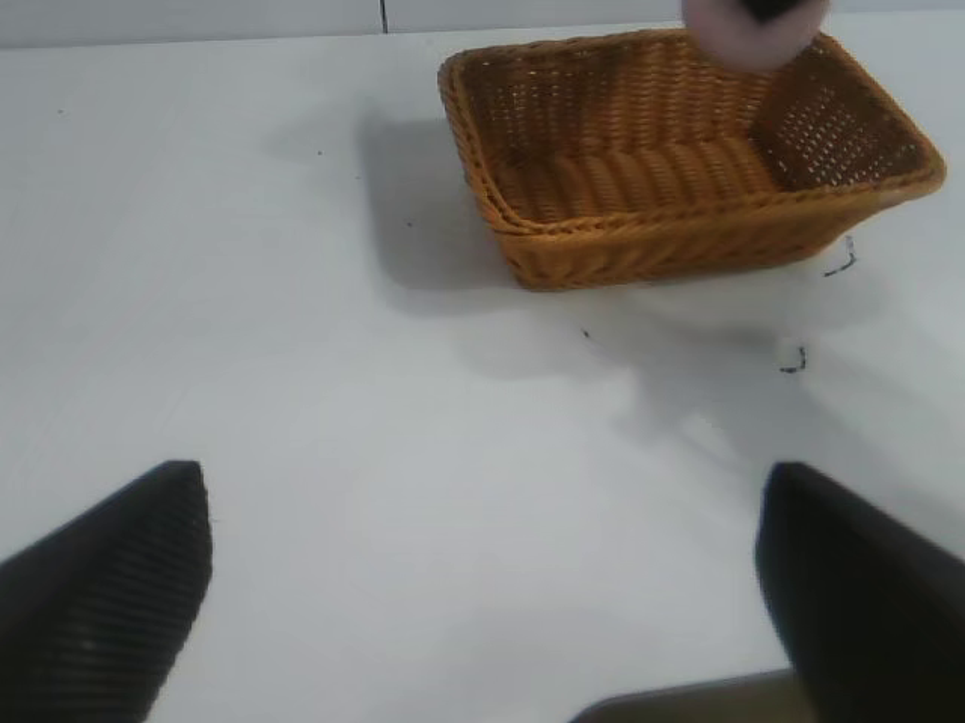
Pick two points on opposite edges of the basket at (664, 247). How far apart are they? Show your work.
Physical span ≈ 15.9 cm
Edge pixels: (675, 29), (718, 273)
Apparent span = √((718 − 675)² + (273 − 29)²) = 248 px
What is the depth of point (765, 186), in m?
0.520
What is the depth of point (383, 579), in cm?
34.9
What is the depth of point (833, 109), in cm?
48.5
